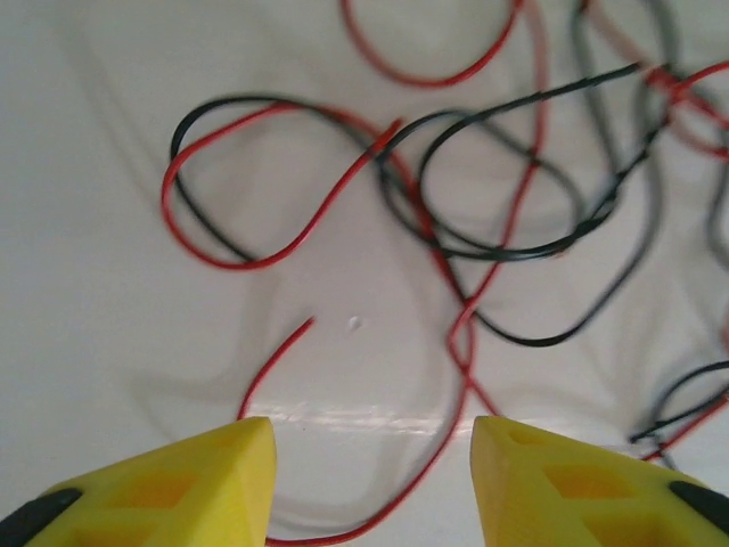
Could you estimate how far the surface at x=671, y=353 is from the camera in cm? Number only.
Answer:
20.0
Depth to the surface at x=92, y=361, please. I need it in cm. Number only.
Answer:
17.5
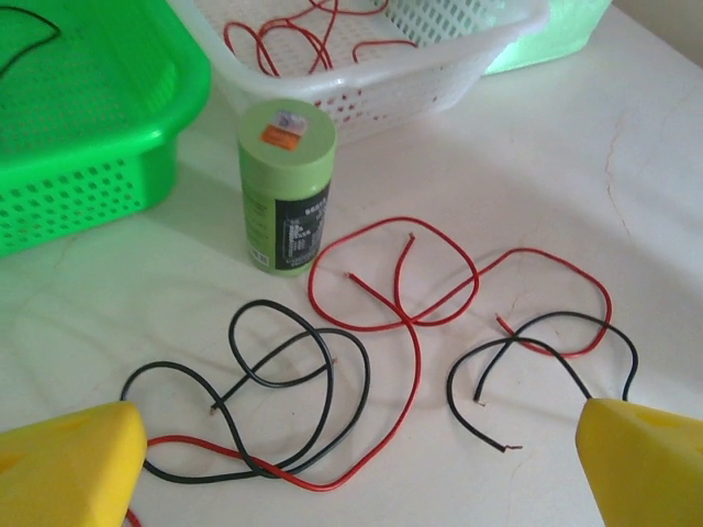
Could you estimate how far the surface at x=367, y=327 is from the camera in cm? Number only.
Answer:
27.9
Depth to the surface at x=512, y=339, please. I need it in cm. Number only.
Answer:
28.8
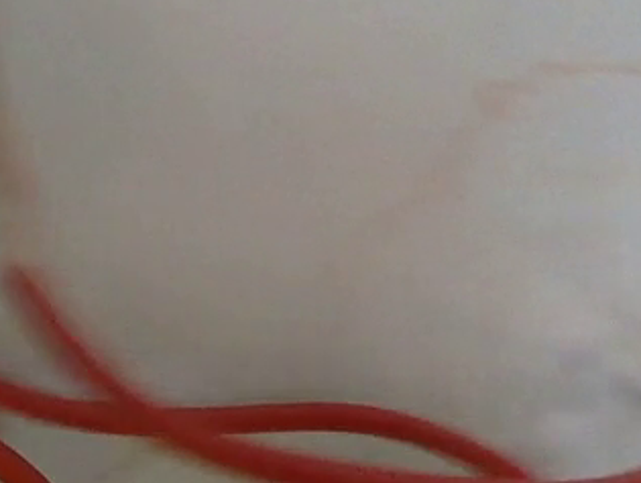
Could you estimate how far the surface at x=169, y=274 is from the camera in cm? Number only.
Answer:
8.8
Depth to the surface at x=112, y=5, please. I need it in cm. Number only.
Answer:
8.0
